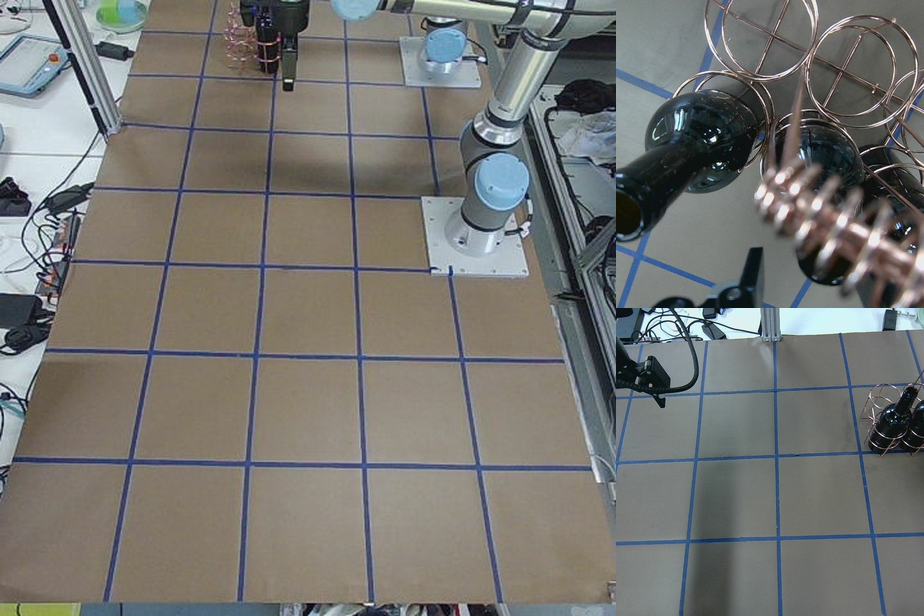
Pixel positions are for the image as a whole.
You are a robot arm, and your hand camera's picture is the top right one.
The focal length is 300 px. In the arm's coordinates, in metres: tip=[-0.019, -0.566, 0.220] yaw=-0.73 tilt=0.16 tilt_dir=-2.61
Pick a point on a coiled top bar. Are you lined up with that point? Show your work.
Coiled top bar: pixel (836, 224)
Going straight down, the gripper lands at: (805, 157)
Error right in the image: about 0.009 m
Error up in the image: about 0.046 m, after correcting for the viewing angle (in raw pixels, the point is below the landing spot)
Image right, in the arm's axes = (cos(yaw), sin(yaw)) = (cos(-0.73), sin(-0.73)) = (0.745, -0.667)
Image up, in the arm's axes = (-sin(yaw), cos(yaw)) = (0.667, 0.745)
Move = error right * image right + error up * image up = 0.009 * (0.745, -0.667) + 0.046 * (0.667, 0.745) = (0.037, 0.028) m
Goal = tip + move = (-0.019, -0.566) + (0.037, 0.028) = (0.018, -0.538) m
Distance to move = sqrt(0.037^2 + 0.028^2) = 0.046 m
Lined up (within 0.02 m)? 0.046 >= 0.02, so no
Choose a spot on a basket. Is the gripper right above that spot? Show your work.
Basket: pixel (766, 31)
Going straight down, the gripper lands at: (805, 157)
Error right in the image: about -0.042 m
Error up in the image: about 0.148 m
Image right, in the arm's axes = (cos(yaw), sin(yaw)) = (cos(-0.73), sin(-0.73)) = (0.745, -0.667)
Image up, in the arm's axes = (-sin(yaw), cos(yaw)) = (0.667, 0.745)
Move = error right * image right + error up * image up = -0.042 * (0.745, -0.667) + 0.148 * (0.667, 0.745) = (0.067, 0.138) m
Goal = tip + move = (-0.019, -0.566) + (0.067, 0.138) = (0.048, -0.428) m
Distance to move = sqrt(0.067^2 + 0.138^2) = 0.153 m
Lined up (within 0.02 m)? 0.153 >= 0.02, so no
